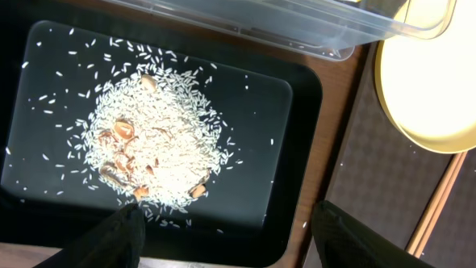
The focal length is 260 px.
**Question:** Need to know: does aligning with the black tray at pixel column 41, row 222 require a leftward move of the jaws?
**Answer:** Yep

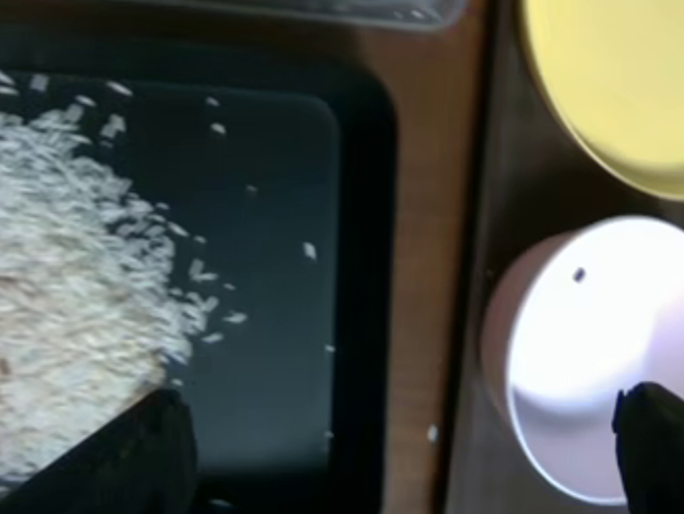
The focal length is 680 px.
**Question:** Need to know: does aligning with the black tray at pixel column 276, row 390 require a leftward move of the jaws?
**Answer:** Yep

